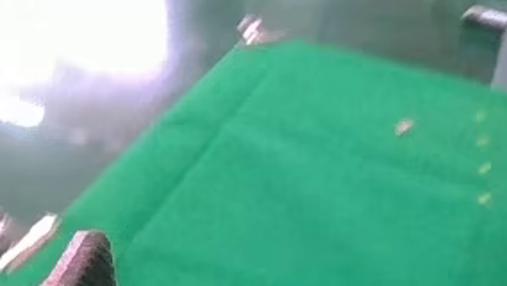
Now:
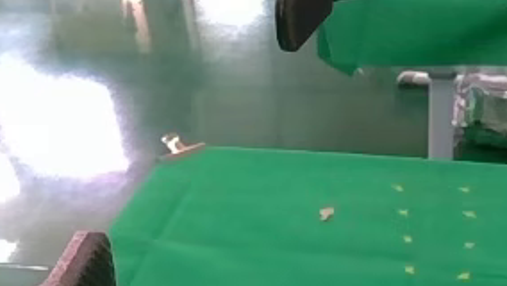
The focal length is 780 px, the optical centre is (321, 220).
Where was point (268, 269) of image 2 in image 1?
[339, 171]
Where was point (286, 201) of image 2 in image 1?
[362, 107]
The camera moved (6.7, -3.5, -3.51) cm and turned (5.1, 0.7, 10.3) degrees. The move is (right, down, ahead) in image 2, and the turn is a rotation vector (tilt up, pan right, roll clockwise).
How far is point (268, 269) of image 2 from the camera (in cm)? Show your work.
In image 1: (339, 171)
Lens distortion: small
With the camera's turn undone = (339, 171) rotated by (-5.1, -0.7, -10.3) degrees = (327, 239)
Shift in x = 327 − 268 = 59 px
Pixels from centre = 327 − 321 = 6 px
Depth = (focal length × move right − pixels from centre × move ahead) / shift = (780 × 6.7 − 6 × (-3.51)) / 59 = (5226 − (-21.06)) / 59 = 5247.06 / 59 = 88.9 cm
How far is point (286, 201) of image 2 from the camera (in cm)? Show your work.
In image 1: (362, 107)
Lens distortion: small
With the camera's turn undone = (362, 107) rotated by (-5.1, -0.7, -10.3) degrees = (338, 172)
Shift in x = 338 − 286 = 52 px
Pixels from centre = 338 − 321 = 17 px
Depth = (focal length × move right − pixels from centre × move ahead) / shift = (780 × 6.7 − 17 × (-3.51)) / 52 = (5226 − (-59.67)) / 52 = 5285.67 / 52 = 101.6 cm
